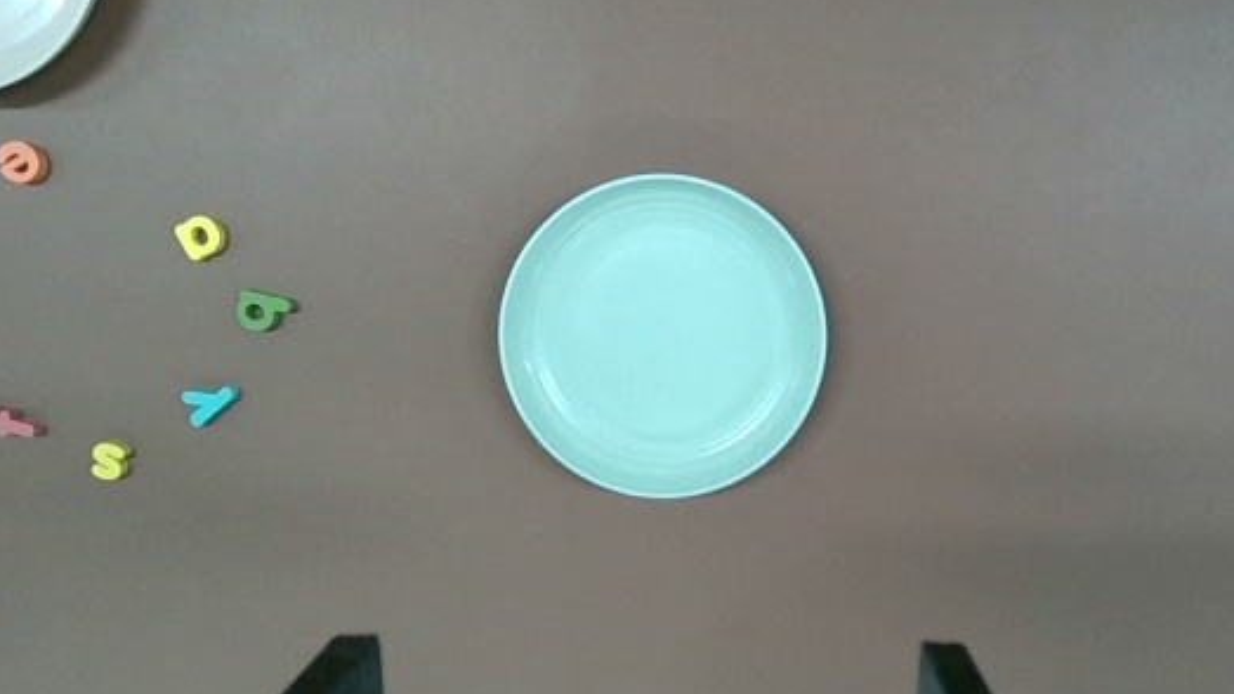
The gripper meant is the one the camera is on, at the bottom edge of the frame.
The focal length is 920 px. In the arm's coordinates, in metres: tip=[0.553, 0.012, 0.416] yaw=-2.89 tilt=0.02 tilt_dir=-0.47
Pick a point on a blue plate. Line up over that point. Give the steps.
Blue plate: at (661, 326)
Spot straight below the gripper: (704, 356)
Offset right in the image ≈ -0.027 m
Offset up in the image ≈ 0.019 m
Image right, in the arm's axes = (cos(yaw), sin(yaw)) = (cos(-2.89), sin(-2.89)) = (-0.969, -0.249)
Image up, in the arm's axes = (-sin(yaw), cos(yaw)) = (0.249, -0.969)
Move = offset right × image right + offset up × image up = -0.027 × (-0.969, -0.249) + 0.019 × (0.249, -0.969) = (0.031, -0.012) m
New position = tip + move = (0.553, 0.012) + (0.031, -0.012) = (0.584, 0.000) m
Distance to move = √(0.031² + (-0.012)²) = 0.033 m
Already lined up (within 0.02 m)? 0.033 ≥ 0.02, so no
